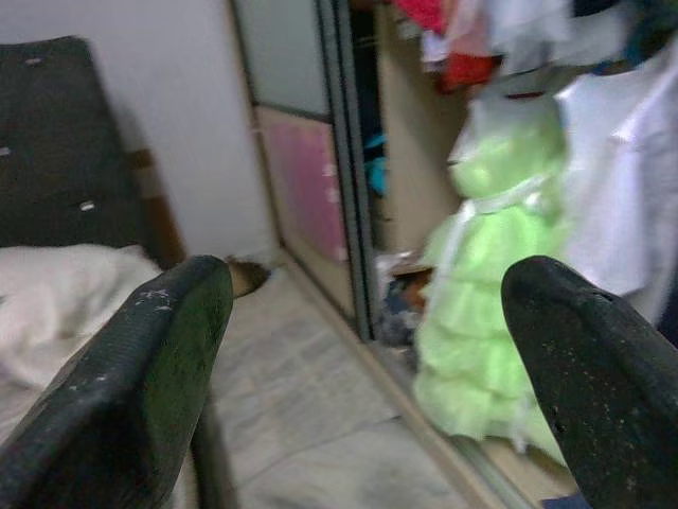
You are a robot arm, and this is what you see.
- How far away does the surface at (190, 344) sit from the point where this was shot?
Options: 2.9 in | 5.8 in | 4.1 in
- 2.9 in
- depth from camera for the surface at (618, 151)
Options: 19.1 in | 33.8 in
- 19.1 in
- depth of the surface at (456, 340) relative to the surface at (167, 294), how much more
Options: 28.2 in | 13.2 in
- 28.2 in
